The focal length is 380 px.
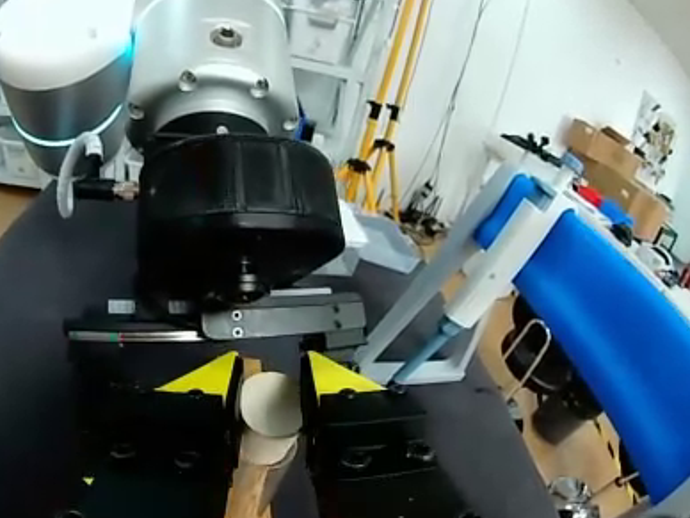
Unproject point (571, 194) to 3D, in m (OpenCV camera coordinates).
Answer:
(1.249, -0.301, 1.751)

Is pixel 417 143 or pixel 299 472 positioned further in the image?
pixel 417 143

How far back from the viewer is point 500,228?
0.954 feet

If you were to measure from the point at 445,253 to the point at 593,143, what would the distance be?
305.4 cm

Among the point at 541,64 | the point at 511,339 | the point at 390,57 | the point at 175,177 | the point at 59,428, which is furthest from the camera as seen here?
the point at 541,64

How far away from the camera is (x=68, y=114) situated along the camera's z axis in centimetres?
18.0

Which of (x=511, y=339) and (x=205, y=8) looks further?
(x=511, y=339)

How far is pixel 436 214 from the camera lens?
2888 mm

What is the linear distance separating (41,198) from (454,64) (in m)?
2.486

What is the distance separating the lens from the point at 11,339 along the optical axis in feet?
0.895

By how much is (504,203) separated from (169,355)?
0.352 metres

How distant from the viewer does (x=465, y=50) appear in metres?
2.189

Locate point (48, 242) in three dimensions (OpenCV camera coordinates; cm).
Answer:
(-40.9, -1.3, 40.5)

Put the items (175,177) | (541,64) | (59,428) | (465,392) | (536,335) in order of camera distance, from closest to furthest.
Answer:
(175,177) < (59,428) < (465,392) < (536,335) < (541,64)

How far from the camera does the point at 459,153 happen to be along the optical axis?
2647mm

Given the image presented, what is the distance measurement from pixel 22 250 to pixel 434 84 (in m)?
2.473

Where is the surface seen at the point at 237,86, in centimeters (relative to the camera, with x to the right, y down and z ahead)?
(-4.8, -8.0, 15.5)

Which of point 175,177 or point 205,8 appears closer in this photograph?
point 175,177

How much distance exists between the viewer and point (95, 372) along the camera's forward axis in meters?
0.298

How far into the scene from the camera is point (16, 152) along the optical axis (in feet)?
4.417

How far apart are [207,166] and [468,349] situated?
15.63 inches

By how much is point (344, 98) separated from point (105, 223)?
1.873 m

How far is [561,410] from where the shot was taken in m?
1.289
